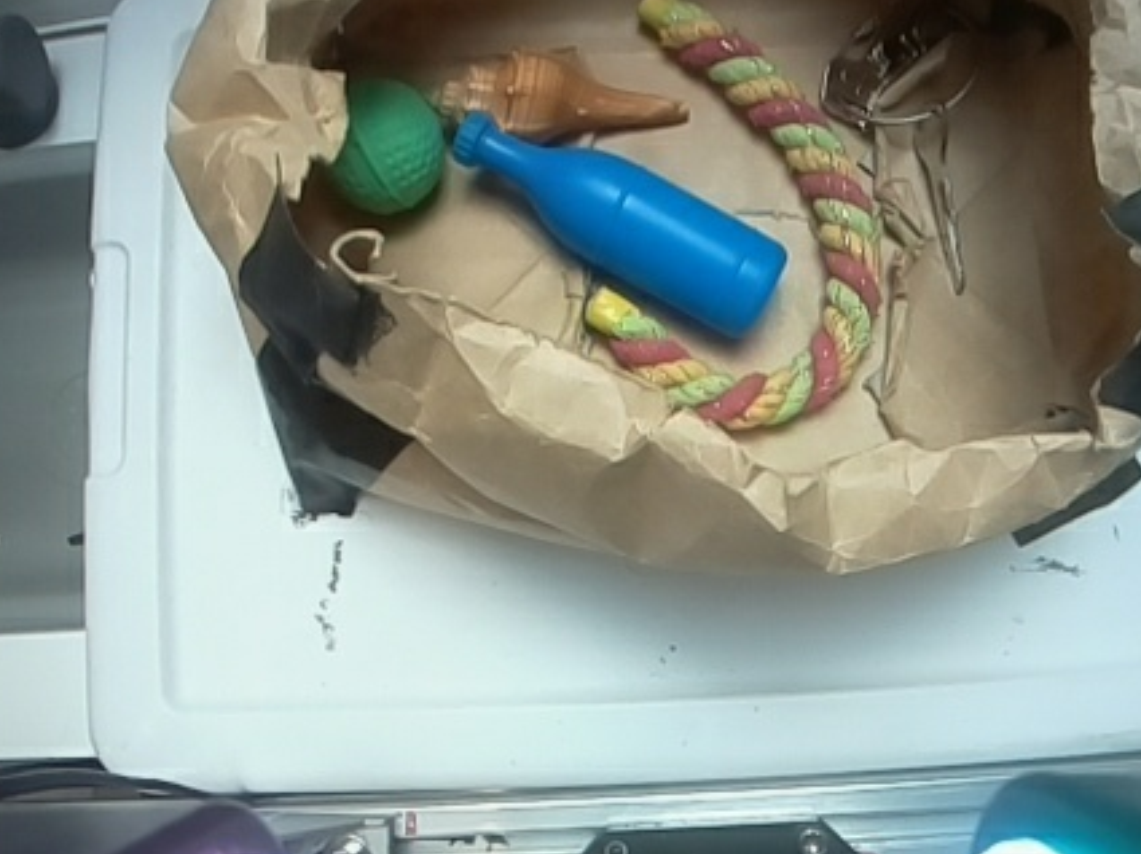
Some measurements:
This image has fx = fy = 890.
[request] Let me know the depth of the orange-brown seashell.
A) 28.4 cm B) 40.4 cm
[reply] A
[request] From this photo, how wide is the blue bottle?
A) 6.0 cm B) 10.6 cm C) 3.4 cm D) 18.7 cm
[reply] C
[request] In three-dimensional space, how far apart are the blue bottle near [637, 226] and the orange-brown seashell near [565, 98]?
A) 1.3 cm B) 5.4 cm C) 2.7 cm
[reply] B
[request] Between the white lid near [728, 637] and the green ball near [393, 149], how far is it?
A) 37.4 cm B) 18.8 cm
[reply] B
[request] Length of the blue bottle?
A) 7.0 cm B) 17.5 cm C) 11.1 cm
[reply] C
